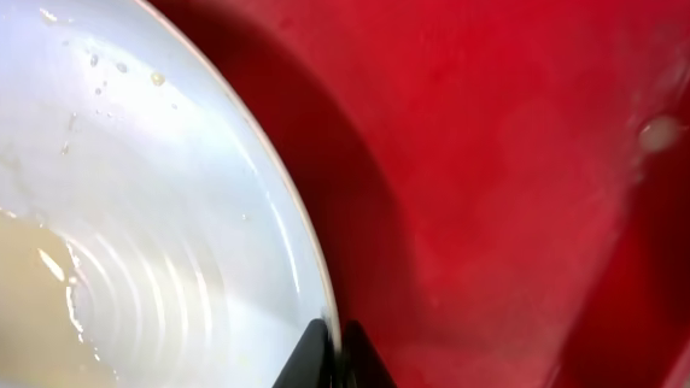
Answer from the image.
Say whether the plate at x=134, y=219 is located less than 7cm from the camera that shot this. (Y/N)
N
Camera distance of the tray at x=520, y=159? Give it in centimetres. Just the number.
8.5
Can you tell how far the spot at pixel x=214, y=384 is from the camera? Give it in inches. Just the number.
4.2
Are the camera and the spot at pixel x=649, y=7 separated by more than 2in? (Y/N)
Y
